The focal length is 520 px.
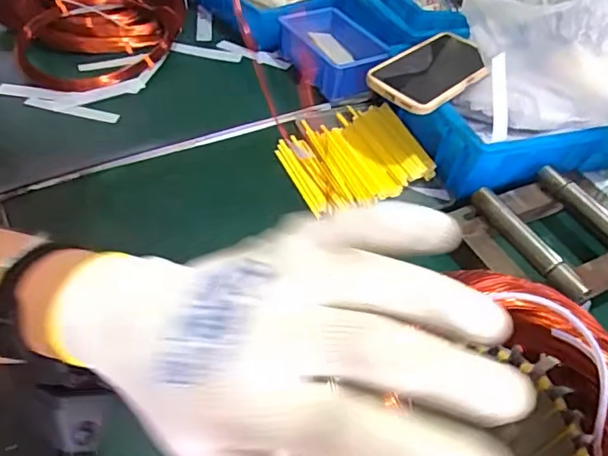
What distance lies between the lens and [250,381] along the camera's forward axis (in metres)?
0.175

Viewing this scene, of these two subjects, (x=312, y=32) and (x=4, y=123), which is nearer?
(x=4, y=123)

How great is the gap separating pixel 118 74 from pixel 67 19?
0.139 m

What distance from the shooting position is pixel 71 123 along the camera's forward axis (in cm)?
58.3

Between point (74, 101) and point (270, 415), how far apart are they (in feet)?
1.786

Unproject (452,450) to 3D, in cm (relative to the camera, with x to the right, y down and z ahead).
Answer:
(4.1, 6.2, 15.3)

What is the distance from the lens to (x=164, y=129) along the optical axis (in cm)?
58.0

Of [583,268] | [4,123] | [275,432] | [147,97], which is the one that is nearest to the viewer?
[275,432]

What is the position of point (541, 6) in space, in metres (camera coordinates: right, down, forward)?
(0.236, -0.220, 0.509)

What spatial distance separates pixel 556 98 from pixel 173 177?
412mm

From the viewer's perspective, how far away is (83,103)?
1.972 ft

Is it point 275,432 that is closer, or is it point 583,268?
point 275,432

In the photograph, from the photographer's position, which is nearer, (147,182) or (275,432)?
(275,432)

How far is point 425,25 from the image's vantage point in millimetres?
658

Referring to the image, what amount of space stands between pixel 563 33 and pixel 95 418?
0.497 metres

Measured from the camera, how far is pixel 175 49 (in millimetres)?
715

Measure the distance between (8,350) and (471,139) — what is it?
440 millimetres

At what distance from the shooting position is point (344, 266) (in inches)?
7.54

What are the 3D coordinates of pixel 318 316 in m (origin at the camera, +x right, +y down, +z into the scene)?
(0.005, 0.030, 0.183)

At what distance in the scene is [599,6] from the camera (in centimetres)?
47.5

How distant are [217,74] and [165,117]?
0.399 ft

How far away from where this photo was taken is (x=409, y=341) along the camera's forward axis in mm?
171

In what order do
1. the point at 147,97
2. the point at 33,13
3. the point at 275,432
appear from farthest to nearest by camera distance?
the point at 33,13, the point at 147,97, the point at 275,432
